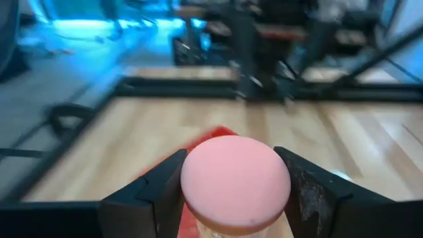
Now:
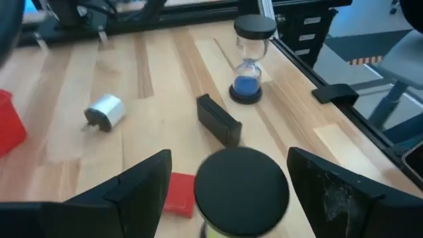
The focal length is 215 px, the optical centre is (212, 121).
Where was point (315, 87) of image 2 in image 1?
out of view
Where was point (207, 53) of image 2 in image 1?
[401, 140]
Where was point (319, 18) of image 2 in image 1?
out of view
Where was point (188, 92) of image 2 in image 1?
[401, 182]
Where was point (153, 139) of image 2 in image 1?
hidden
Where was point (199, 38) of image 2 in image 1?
[383, 120]
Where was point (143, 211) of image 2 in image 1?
on the gripper
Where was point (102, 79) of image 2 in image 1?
[303, 146]
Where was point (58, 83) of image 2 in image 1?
[265, 140]
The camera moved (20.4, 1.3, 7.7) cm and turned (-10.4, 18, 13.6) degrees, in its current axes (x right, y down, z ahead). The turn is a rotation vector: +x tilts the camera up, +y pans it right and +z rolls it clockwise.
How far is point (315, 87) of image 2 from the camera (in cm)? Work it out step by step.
Same point in image 1: out of view, so can't triangulate
Estimated depth ~ 30.9 cm
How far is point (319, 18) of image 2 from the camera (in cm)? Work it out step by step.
Same point in image 1: out of view, so can't triangulate
Estimated depth ~ 52.5 cm
